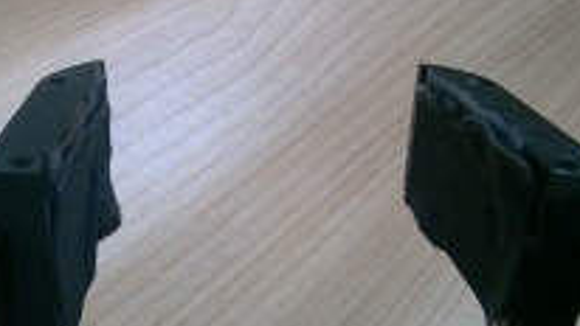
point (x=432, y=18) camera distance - 25.0 centimeters
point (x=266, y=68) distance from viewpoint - 21.2 centimeters
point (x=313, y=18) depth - 22.7 centimeters
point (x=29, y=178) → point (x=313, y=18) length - 17.4 centimeters
